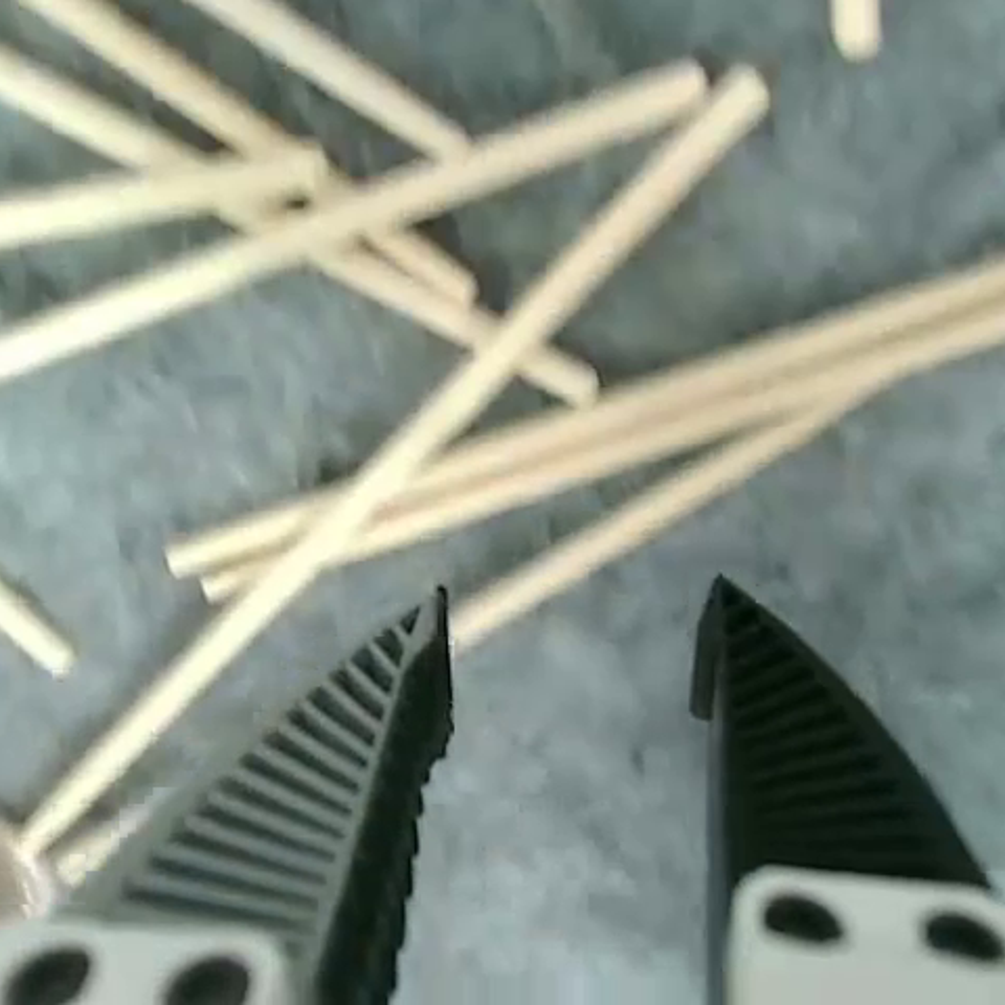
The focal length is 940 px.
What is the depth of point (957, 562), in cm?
17.8
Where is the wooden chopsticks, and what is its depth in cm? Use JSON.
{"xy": [495, 356], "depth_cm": 16.2}
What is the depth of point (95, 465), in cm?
16.9
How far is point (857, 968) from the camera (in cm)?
7.0
